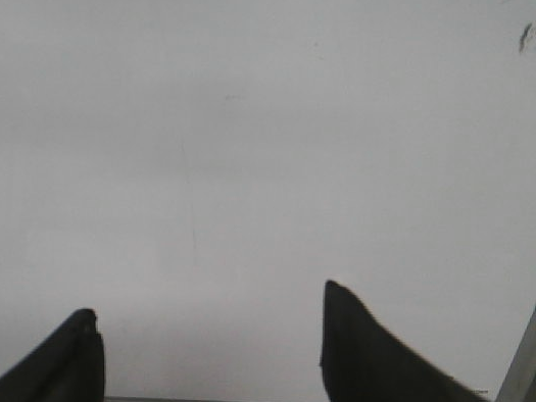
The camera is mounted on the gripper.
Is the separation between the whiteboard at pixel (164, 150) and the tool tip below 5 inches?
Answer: no
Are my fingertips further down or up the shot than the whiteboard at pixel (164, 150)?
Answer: down
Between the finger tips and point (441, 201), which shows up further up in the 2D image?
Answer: point (441, 201)
